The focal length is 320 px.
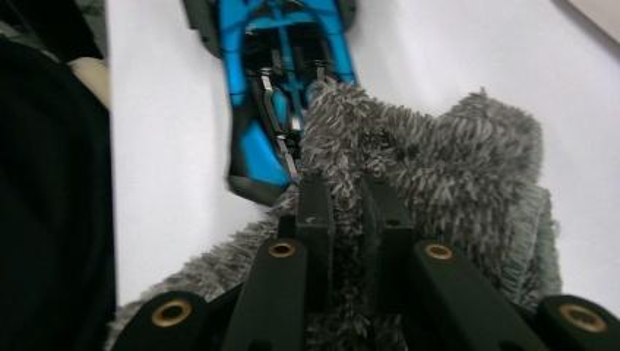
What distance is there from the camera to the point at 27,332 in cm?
19.7

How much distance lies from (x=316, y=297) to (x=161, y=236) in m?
0.105

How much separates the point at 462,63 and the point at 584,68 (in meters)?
0.066

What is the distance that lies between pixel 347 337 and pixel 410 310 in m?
0.022

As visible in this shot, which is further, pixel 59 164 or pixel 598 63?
pixel 59 164

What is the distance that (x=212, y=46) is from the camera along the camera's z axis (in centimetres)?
16.7

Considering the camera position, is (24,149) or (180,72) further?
(24,149)

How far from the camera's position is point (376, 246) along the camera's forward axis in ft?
0.250

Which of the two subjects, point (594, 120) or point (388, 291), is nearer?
point (388, 291)

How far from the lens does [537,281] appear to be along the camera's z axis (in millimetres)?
87

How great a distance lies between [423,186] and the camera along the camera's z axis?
102 millimetres

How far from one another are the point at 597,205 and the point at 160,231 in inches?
8.19

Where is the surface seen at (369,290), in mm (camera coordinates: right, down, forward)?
(15, 30, 83)

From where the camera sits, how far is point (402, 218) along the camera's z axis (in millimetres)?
76

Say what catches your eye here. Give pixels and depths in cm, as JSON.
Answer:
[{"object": "car", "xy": [274, 66], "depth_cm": 15.4}, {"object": "cloth", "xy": [452, 160], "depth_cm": 11.4}]

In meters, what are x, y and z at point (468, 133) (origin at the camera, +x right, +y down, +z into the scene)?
(0.060, -0.016, 0.119)

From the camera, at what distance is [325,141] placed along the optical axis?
10.7cm

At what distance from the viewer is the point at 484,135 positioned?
0.385ft
